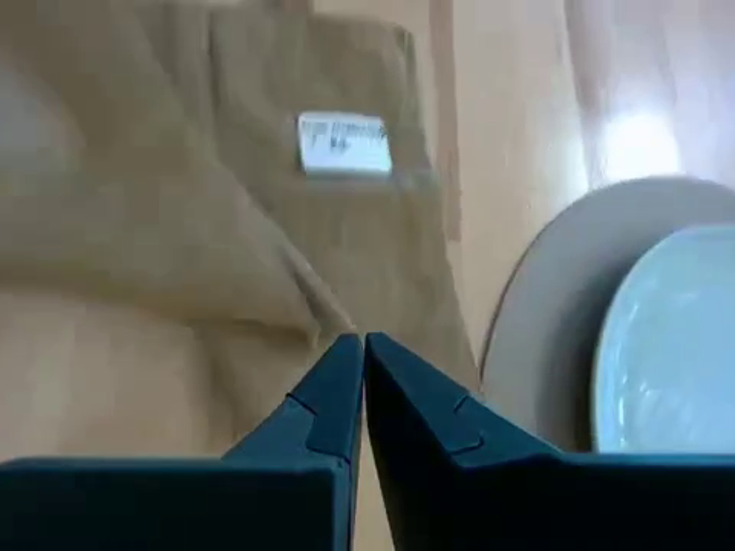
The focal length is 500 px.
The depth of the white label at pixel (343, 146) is 27 cm.
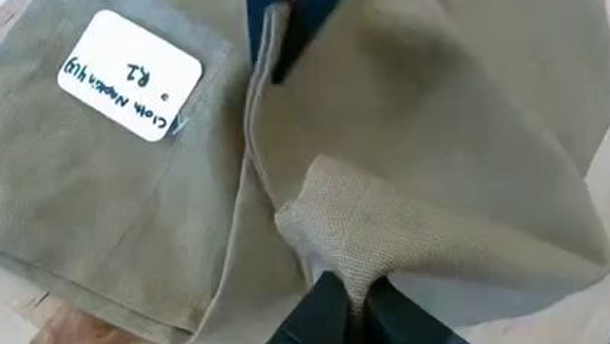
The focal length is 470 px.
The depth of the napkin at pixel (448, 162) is 18 cm.
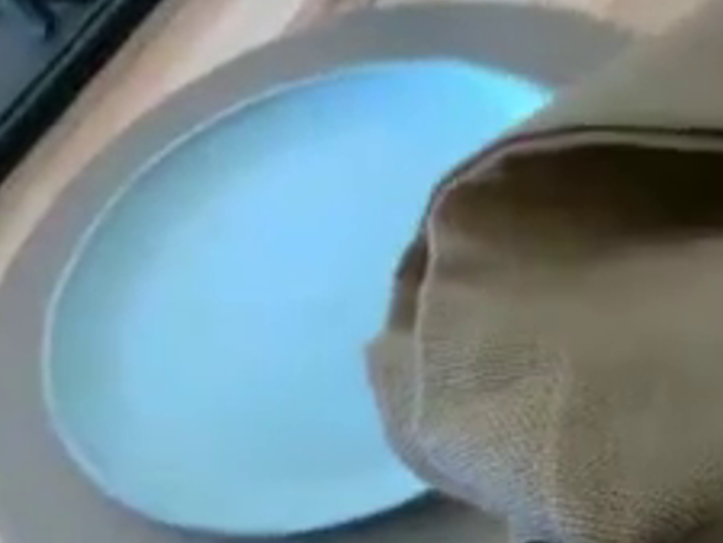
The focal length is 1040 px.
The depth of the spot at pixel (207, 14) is 67 cm.
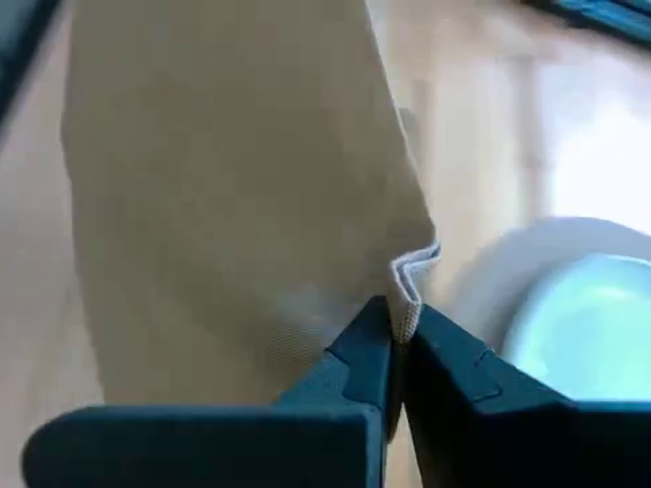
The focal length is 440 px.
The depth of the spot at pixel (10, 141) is 30 cm.
